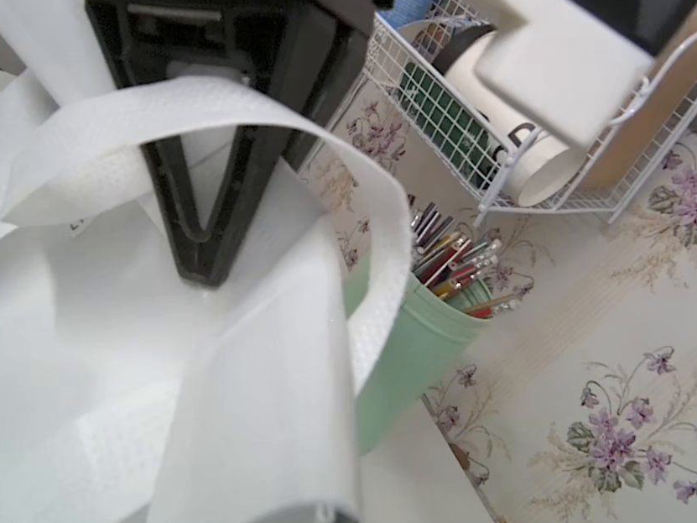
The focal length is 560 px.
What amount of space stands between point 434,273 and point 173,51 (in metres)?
0.33

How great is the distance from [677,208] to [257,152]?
485 millimetres

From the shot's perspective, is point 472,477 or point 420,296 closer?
point 420,296

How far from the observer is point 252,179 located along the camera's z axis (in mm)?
150

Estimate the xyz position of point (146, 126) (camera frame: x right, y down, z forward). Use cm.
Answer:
(-5.0, -3.1, 13.6)

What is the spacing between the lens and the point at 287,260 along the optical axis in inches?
5.97

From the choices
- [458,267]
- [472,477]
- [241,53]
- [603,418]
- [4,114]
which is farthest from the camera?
[472,477]

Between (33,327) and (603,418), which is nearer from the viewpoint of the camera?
(33,327)

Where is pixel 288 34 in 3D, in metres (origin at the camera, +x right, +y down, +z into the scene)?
(-0.014, -0.050, 0.133)

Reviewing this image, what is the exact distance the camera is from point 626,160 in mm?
499

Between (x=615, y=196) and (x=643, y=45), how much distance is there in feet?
1.48

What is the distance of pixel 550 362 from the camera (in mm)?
567

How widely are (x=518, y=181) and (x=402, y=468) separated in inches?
9.65

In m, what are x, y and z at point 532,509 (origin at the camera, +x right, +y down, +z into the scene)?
(0.173, 0.221, 0.554)

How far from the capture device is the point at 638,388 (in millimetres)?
517

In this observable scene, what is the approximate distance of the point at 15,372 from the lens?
0.17 m

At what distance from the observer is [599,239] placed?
1.830 ft

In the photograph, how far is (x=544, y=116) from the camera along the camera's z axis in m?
0.13

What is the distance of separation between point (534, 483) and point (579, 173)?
281 mm

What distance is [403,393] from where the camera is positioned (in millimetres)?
426

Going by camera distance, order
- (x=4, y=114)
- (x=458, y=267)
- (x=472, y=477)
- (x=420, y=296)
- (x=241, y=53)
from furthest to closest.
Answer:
(x=472, y=477) > (x=458, y=267) > (x=420, y=296) > (x=4, y=114) > (x=241, y=53)

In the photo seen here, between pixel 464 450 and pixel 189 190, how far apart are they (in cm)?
51.7

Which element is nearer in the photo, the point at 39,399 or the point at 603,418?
the point at 39,399
